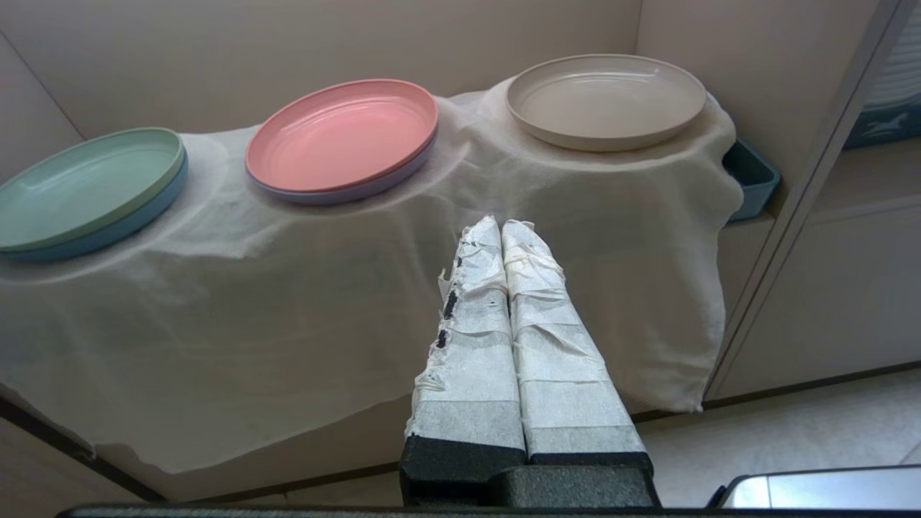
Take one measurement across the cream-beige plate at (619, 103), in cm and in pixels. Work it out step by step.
Actual size ≈ 19.7 cm
Endpoints: (507, 103), (704, 103)
Apparent size = 704 - 507 = 197 px
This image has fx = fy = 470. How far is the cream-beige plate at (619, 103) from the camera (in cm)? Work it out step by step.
Depth = focal length · actual size / apparent size = 470 · 19.7 / 197 = 47.0 cm
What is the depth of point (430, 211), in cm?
42.3
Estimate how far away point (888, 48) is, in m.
0.35
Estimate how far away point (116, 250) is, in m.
0.42
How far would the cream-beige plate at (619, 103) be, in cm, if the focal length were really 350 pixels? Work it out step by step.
Depth = focal length · actual size / apparent size = 350 · 19.7 / 197 = 35.0 cm
